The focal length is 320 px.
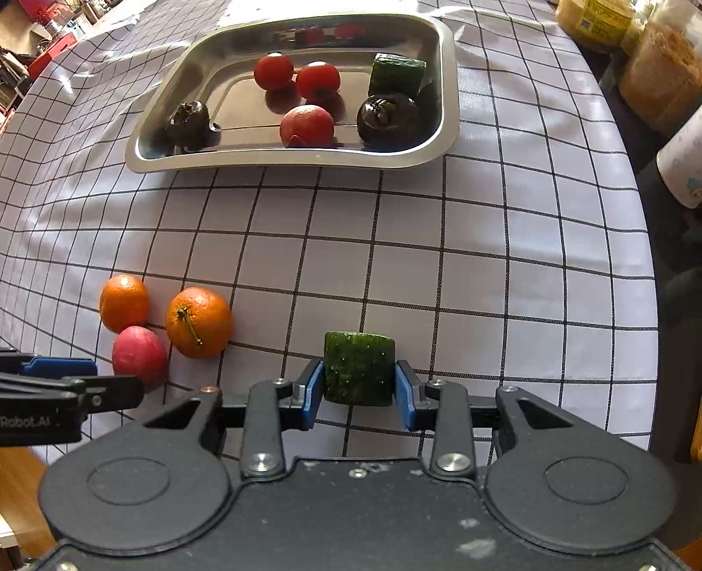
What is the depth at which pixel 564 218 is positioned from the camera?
187mm

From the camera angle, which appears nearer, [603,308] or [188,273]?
[603,308]

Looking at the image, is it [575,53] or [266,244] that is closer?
[266,244]

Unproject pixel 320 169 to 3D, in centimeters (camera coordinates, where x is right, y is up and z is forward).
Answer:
(-2.6, 8.0, 21.1)

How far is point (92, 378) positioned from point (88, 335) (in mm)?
119

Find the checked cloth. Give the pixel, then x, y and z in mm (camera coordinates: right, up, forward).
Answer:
(505, 263), at (87, 15, 183)

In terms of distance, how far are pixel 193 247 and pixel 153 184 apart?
85mm

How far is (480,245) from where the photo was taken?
0.188 m

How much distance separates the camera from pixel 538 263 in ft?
0.596

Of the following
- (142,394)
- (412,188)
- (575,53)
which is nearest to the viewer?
(142,394)

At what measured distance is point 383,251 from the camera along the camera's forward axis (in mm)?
192

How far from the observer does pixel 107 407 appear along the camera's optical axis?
0.411 ft

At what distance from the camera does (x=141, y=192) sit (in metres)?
0.226

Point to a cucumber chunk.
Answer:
(359, 366)

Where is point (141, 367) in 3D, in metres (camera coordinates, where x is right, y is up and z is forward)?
(-0.127, -0.046, 0.156)

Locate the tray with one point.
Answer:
(153, 153)

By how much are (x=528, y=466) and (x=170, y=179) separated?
0.931ft

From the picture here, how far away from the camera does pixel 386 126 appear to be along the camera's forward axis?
18.7 centimetres

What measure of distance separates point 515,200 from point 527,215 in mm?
12

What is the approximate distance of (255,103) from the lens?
23.5cm
